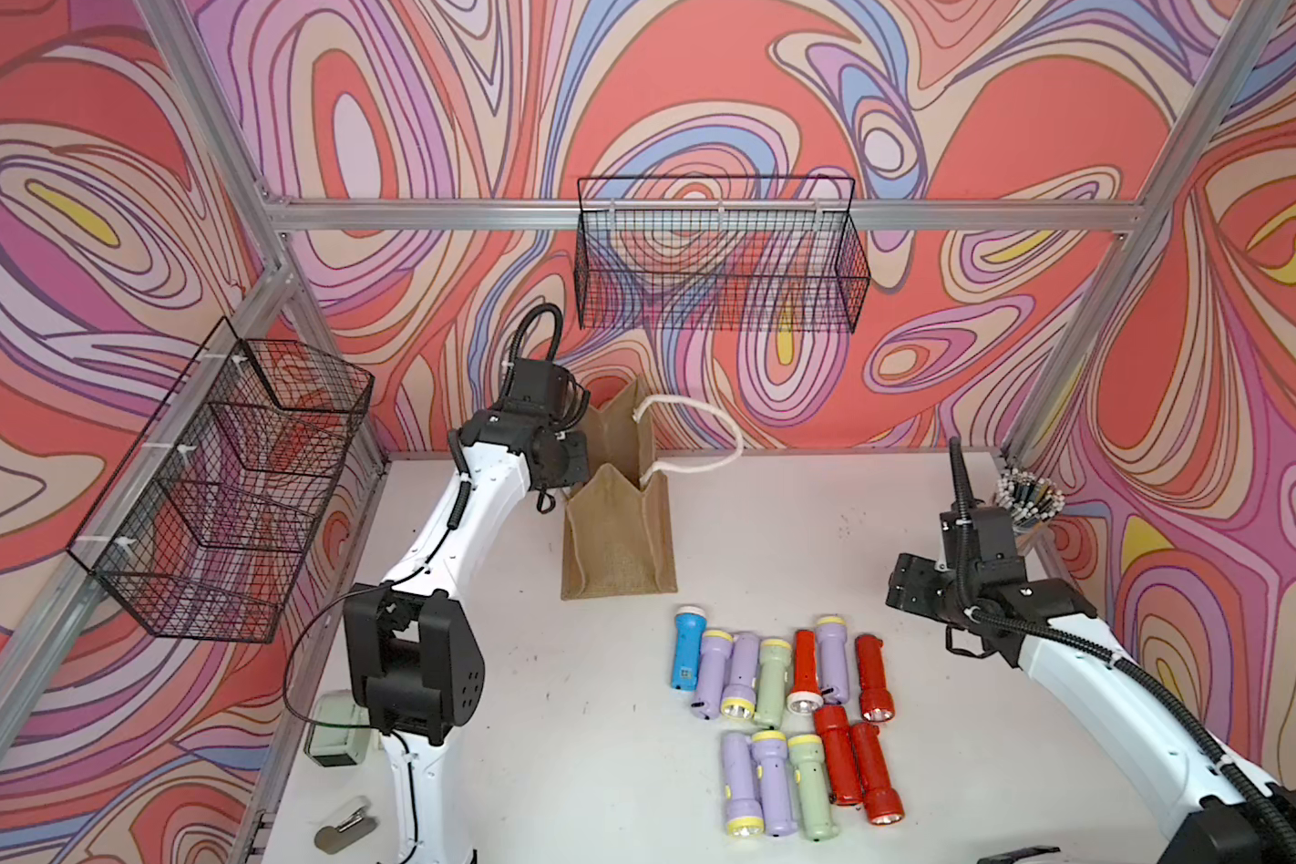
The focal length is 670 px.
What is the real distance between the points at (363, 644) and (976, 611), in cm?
52.4
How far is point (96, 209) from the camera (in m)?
0.657
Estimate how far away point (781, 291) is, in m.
1.026
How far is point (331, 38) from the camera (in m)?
0.766
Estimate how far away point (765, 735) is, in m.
0.862
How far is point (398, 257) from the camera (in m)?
0.968
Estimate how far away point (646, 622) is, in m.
1.019
